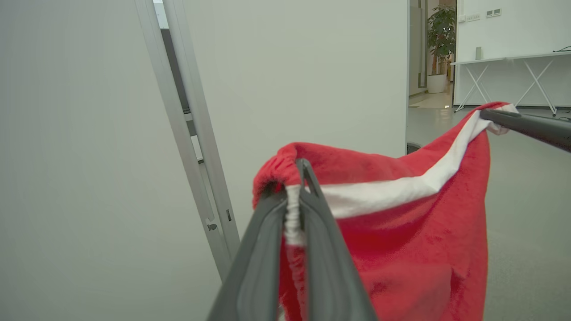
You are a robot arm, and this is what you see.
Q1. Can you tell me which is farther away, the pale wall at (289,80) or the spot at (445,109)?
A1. The spot at (445,109).

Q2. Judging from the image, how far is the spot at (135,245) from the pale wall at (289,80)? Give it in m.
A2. 0.543 m.

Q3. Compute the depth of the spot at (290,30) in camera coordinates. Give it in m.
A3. 0.580 m.

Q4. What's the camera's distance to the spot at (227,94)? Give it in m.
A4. 0.514 m.

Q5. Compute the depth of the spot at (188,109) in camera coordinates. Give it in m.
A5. 0.476 m.

